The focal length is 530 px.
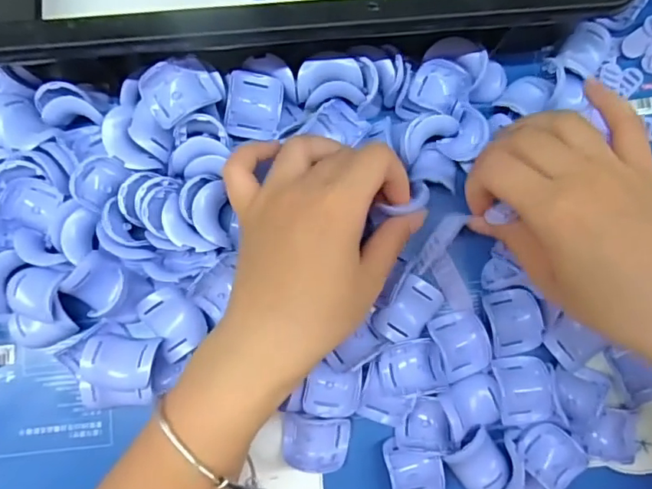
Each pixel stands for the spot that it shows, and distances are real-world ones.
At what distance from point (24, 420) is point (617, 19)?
1.428ft

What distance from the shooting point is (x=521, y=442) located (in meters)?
0.298

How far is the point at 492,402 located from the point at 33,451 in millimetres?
263

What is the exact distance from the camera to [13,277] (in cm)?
30.6

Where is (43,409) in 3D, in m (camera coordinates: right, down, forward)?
(-0.162, 0.096, 0.318)

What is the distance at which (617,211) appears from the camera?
236 mm

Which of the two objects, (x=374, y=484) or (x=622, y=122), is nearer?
(x=622, y=122)

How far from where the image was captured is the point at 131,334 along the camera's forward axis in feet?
1.055

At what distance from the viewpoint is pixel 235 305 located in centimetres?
26.7

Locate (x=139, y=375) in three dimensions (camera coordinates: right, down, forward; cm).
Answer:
(-9.8, 7.0, 28.9)

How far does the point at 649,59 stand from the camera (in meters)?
0.328

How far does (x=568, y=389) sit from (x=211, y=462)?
0.202 metres

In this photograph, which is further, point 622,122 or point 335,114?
point 335,114

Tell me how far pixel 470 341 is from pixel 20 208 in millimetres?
267

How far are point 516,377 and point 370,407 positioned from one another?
0.087 metres

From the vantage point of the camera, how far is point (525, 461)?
0.291 meters

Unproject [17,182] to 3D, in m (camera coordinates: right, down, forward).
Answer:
(-0.172, -0.035, 0.309)

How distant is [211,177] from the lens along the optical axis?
0.298 metres

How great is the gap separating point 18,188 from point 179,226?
96 mm

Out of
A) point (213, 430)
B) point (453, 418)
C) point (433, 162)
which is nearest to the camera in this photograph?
point (213, 430)

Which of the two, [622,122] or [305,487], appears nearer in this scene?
[622,122]

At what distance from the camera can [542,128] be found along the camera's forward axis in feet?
0.863

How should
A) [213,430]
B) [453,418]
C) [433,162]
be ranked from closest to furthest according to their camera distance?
[213,430]
[453,418]
[433,162]
